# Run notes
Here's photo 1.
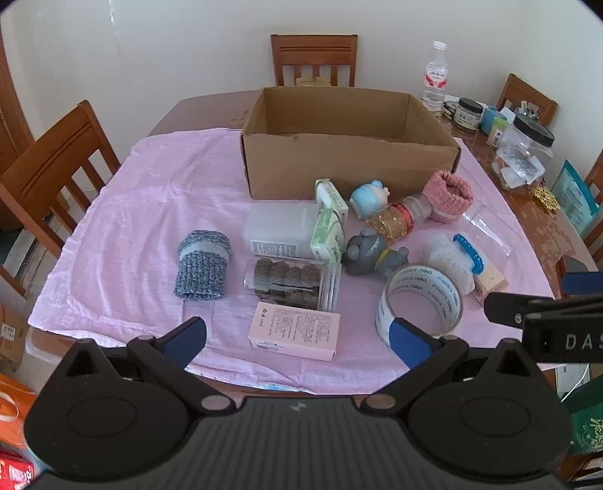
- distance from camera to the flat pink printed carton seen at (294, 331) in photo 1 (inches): 9.4
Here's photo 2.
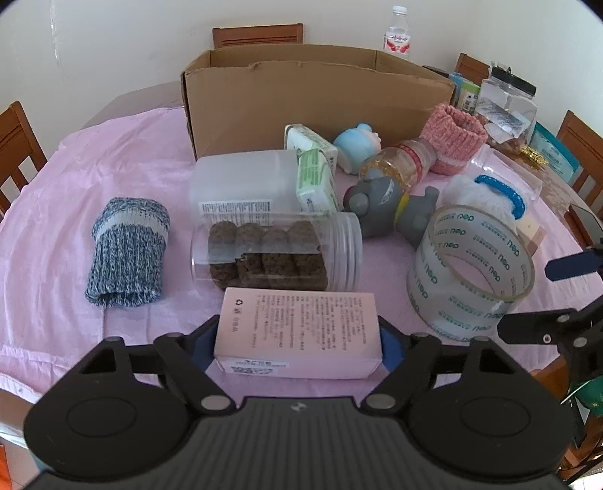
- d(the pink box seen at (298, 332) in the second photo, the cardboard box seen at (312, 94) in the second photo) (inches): 8.3
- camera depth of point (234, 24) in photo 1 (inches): 35.8
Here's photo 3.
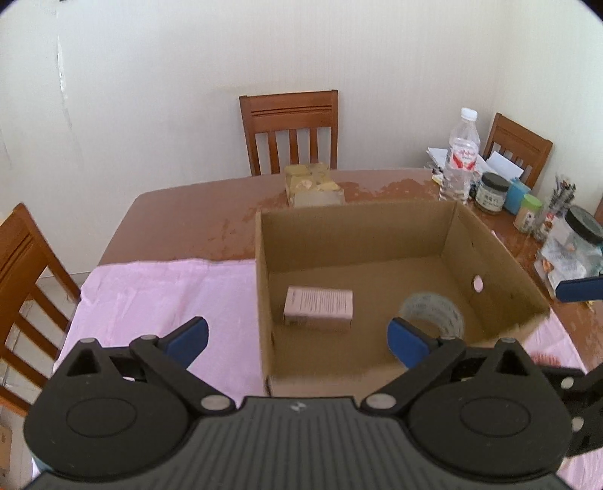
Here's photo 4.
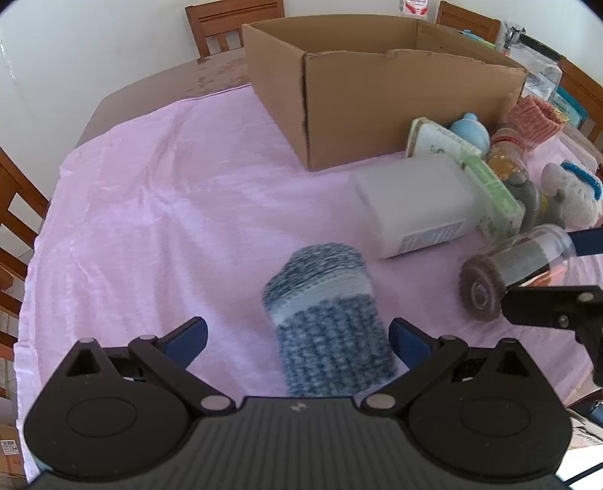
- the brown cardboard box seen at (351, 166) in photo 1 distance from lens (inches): 13.4
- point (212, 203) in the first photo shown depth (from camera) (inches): 15.4
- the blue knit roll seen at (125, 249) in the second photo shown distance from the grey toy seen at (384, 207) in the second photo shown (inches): 6.8
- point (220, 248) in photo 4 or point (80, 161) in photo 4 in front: point (220, 248) in photo 4
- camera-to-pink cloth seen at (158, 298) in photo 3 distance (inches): 13.9
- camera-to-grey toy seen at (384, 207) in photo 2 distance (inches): 7.3
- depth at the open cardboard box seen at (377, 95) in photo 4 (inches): 7.2
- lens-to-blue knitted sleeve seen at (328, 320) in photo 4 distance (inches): 4.9
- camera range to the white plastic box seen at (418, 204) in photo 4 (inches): 6.3
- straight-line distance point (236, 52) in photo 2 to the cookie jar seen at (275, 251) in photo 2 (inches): 14.8
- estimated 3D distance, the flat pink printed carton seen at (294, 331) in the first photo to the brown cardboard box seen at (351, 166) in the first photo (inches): 8.5
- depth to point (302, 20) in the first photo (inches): 35.7
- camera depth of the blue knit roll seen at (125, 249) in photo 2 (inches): 5.9
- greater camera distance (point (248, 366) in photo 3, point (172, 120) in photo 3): point (172, 120) in photo 3
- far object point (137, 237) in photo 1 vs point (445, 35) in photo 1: point (445, 35) in photo 1
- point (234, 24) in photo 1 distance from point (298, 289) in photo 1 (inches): 49.7
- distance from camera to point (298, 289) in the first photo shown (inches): 10.0
